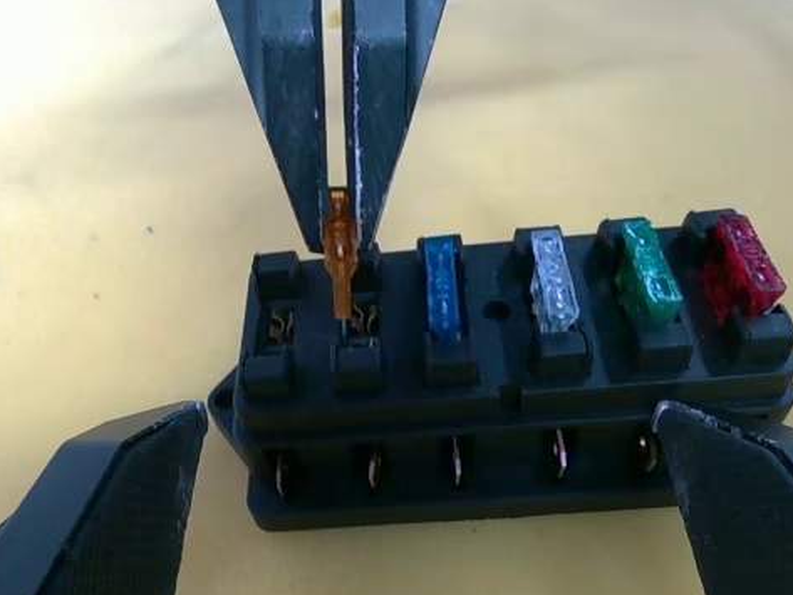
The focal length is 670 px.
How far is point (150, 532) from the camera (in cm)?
8.4
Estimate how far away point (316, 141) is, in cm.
9.4
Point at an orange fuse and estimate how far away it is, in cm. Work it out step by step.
Pixel: (341, 248)
Endpoints: (341, 188), (341, 319)
Apparent size = 319 - 188 = 131 px
True size: about 2.2 cm
Depth = focal length * true size / apparent size = 670 * 2.2 / 131 = 11.3 cm
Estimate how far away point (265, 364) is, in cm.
10.3
